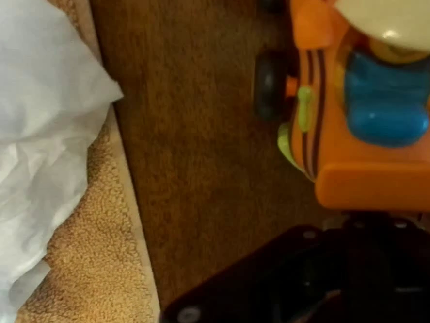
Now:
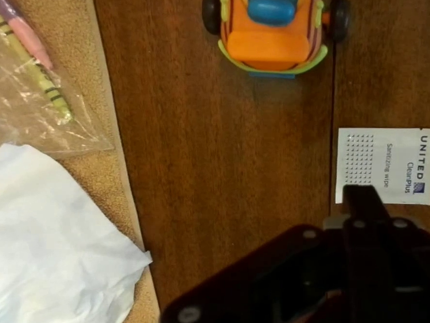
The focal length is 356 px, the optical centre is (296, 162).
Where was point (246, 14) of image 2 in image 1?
moved
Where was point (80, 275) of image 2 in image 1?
out of view
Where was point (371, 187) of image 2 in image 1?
moved
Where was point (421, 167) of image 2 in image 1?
out of view
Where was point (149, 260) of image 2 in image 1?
[114, 95]
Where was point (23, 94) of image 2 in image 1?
out of view
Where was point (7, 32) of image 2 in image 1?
out of view
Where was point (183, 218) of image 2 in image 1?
[184, 23]
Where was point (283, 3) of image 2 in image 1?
moved
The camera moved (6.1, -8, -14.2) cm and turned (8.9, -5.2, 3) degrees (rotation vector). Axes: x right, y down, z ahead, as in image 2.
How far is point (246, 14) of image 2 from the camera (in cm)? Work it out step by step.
Match in image 1: it moved, so can't triangulate
Estimated depth: about 21.2 cm
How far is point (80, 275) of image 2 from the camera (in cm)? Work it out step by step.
Match in image 1: out of view, so can't triangulate
Estimated depth: about 25.8 cm
